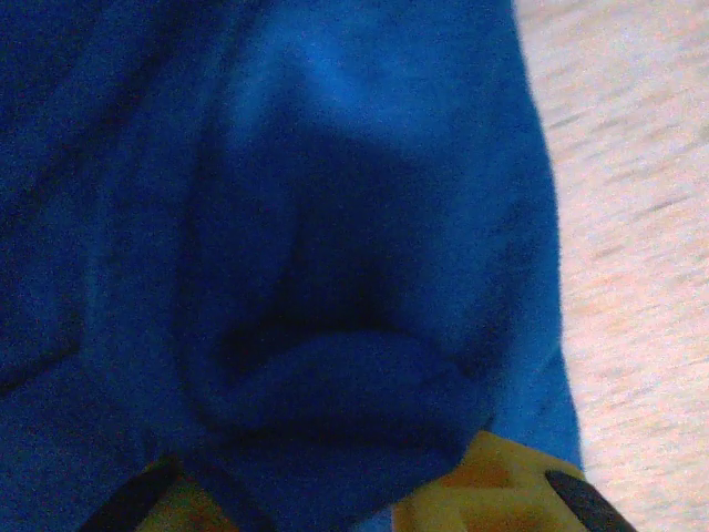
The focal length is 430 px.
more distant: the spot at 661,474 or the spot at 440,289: the spot at 661,474
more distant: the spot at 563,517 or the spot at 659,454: the spot at 659,454
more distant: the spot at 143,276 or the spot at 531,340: the spot at 531,340
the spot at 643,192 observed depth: 0.090 meters
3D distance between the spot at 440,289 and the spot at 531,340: 0.028 meters
